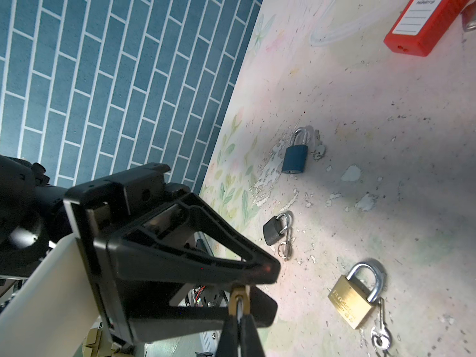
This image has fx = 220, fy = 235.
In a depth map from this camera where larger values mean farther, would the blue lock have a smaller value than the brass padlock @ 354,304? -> No.
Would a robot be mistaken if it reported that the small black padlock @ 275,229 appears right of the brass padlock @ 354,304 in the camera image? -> Yes.
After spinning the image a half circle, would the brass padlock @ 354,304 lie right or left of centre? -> Left.
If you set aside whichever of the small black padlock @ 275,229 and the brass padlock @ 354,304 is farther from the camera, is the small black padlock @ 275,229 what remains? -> No.
